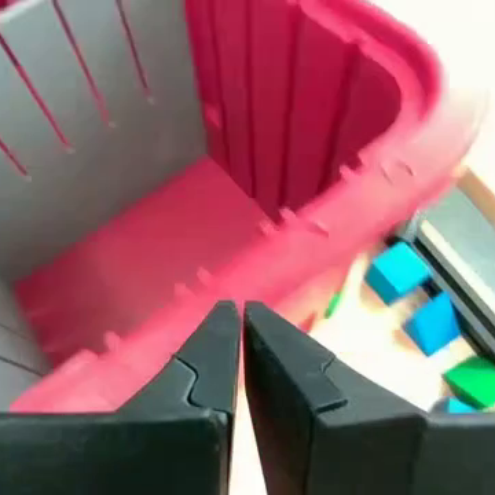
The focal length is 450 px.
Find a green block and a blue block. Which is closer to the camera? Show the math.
Green block: pixel (484, 385), depth: about 29.3 cm
Blue block: pixel (398, 272), depth: about 32.5 cm
Compare the depths: 29.3 < 32.5
Closer to the camera: green block
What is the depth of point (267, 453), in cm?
8.0
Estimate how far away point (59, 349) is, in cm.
33.0
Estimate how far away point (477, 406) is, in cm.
28.9
